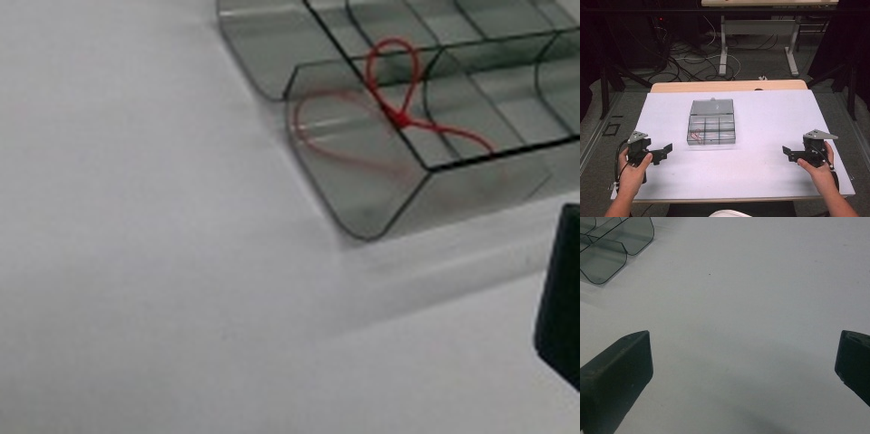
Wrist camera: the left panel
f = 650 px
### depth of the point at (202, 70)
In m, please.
0.239 m

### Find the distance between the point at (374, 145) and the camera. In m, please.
0.188 m

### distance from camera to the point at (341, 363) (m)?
0.185 m

